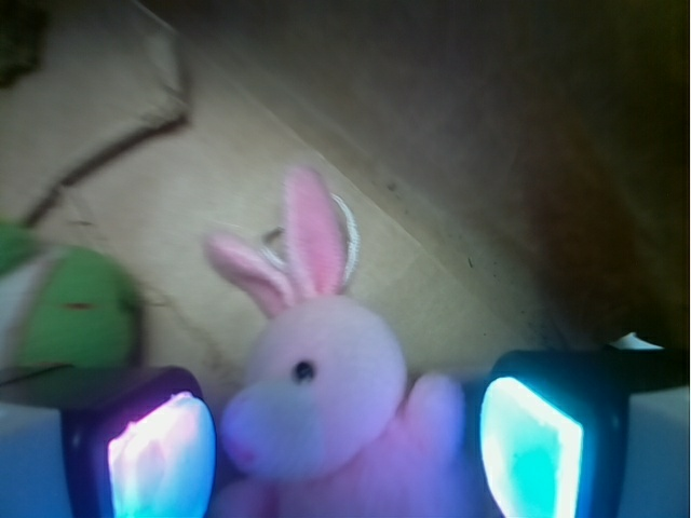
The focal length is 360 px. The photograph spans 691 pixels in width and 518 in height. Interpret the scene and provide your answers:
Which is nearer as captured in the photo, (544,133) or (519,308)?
(544,133)

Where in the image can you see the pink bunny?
[325, 405]

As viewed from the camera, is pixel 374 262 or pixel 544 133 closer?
pixel 544 133

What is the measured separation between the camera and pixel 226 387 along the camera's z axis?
0.10 meters

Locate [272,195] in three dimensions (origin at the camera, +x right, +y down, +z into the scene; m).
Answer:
(-0.016, -0.020, 0.105)

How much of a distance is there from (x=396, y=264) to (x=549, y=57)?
0.06 metres

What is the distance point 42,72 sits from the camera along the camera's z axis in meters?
0.10

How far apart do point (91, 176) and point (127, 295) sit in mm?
42

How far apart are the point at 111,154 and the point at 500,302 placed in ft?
0.41

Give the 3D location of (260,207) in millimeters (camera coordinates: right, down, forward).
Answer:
(-20, -16, 104)

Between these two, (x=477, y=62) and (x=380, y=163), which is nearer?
(x=477, y=62)

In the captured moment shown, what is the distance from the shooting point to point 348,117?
0.353ft

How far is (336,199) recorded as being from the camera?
0.11 m

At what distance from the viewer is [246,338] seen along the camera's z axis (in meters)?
0.10

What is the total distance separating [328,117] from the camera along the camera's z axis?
109mm

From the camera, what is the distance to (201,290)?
9.8 centimetres

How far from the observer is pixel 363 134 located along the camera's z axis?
0.11 metres

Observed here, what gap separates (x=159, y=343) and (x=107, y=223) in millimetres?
37
